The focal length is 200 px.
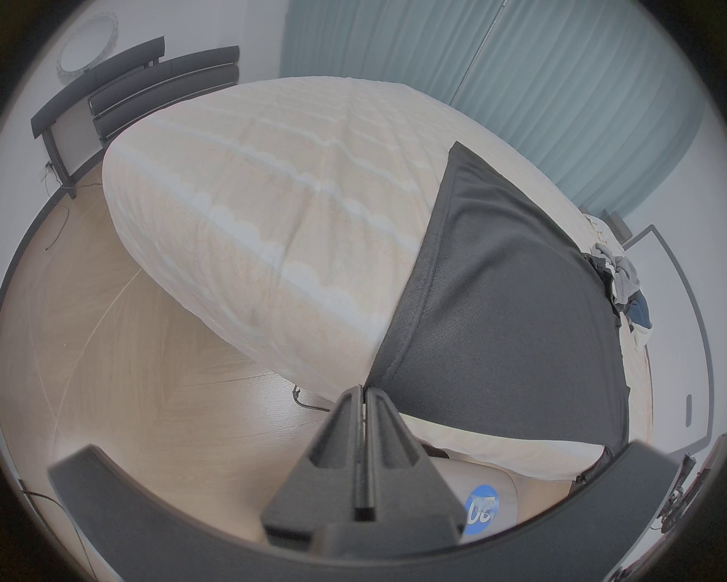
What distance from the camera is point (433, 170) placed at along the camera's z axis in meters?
0.234

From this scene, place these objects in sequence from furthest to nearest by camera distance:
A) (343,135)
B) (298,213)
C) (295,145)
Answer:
(343,135), (295,145), (298,213)

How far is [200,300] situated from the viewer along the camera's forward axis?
0.162m

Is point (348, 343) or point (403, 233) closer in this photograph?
point (348, 343)

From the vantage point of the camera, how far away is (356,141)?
0.218 metres

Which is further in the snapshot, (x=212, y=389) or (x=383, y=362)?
(x=212, y=389)

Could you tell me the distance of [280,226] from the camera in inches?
5.12

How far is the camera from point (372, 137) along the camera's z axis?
0.776ft

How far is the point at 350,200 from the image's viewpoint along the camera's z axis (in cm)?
15.8

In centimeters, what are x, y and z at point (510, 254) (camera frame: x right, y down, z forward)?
(16.6, -4.2, 18.7)

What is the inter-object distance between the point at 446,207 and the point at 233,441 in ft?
2.096

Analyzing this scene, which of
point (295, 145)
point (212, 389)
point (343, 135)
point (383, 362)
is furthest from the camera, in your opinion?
point (212, 389)

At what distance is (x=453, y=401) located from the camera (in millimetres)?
109

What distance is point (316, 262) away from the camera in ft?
0.411

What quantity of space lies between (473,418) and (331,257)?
5.78 inches

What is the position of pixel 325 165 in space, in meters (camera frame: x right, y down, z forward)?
(-0.038, -0.125, 0.173)

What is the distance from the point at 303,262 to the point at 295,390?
0.443 meters

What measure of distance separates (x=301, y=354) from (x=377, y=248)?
9.4cm

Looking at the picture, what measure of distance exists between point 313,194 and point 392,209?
0.229ft

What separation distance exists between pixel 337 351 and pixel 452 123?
0.770 metres

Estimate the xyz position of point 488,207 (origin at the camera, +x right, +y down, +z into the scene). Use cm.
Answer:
(16.7, -11.1, 22.2)

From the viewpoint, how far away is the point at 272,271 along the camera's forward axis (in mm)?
119

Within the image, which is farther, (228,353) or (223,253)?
(228,353)
